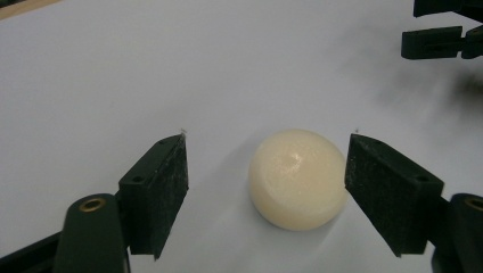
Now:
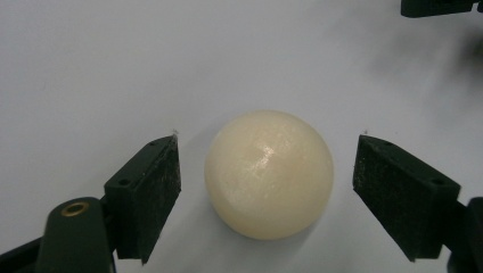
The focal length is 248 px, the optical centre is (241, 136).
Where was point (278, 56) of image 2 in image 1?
[300, 87]
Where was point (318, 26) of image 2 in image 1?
[333, 64]
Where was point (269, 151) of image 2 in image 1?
[300, 159]
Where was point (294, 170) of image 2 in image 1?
[320, 174]
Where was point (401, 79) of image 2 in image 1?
[403, 108]
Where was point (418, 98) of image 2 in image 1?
[418, 124]
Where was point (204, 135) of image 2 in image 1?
[243, 149]
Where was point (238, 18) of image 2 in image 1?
[267, 56]
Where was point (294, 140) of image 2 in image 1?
[319, 152]
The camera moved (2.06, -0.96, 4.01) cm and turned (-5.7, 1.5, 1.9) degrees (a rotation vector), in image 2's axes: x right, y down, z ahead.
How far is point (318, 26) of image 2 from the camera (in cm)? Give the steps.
In image 1: (333, 64)
Lens distortion: small
Corrected for the turn = (333, 64) rotated by (5.7, -1.5, -1.9) degrees = (326, 34)
Disparity in x = 326 − 318 = 8 px, too small to triangulate
Depth ≈ 22.3 cm
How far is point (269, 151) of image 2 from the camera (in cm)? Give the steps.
In image 1: (300, 159)
Lens distortion: small
Corrected for the turn = (300, 159) rotated by (5.7, -1.5, -1.9) degrees = (293, 132)
Disparity in x = 293 − 269 = 24 px
Pixels from centre = 293 − 241 = 52 px
Depth = (focal length × move right − pixels from centre × move ahead) ÷ disparity = (248 × 2.06 − 52 × 4.01) ÷ 24 = (510.88 − 208.52) ÷ 24 = 302.36 ÷ 24 = 12.6 cm
